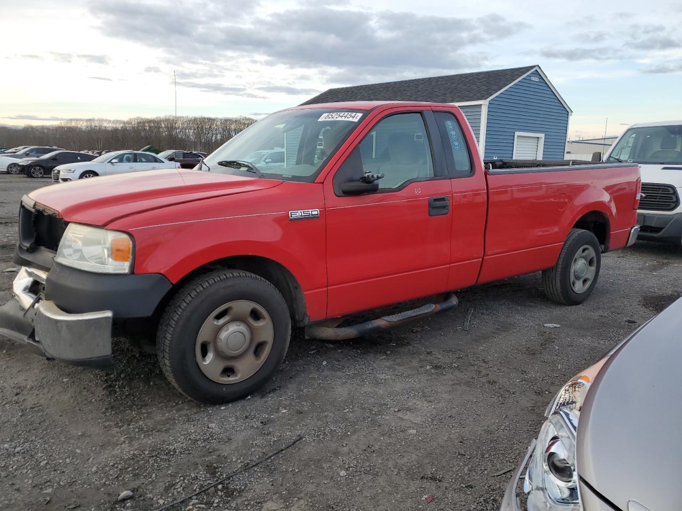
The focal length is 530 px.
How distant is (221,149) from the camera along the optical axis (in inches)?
182

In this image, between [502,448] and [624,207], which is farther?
[624,207]

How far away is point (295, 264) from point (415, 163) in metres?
1.33

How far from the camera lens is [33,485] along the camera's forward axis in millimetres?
2572

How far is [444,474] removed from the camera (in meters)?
2.71

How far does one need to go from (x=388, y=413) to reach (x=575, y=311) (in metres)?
3.02

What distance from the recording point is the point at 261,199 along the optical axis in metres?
3.32

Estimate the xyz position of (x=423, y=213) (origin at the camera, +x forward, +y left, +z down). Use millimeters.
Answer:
(4012, -619, -314)

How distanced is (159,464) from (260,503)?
2.07 ft

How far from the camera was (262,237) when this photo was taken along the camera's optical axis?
328 cm

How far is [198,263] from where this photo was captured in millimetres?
3086

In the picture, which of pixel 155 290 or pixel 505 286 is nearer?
pixel 155 290

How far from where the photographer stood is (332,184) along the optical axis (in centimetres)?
359

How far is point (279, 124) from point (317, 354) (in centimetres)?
191

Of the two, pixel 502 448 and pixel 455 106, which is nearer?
pixel 502 448

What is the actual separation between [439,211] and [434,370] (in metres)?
1.21

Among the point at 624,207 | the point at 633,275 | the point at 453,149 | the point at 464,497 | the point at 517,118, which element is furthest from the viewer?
the point at 517,118

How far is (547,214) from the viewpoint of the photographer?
16.3 ft

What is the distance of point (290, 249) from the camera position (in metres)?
3.41

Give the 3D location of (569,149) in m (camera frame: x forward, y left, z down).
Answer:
(37.19, -15.95, -7.41)

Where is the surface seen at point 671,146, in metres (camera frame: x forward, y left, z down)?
(9.02, -5.59, -1.84)

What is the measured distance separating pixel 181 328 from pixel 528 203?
322cm

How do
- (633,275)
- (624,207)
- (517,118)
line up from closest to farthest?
(624,207)
(633,275)
(517,118)
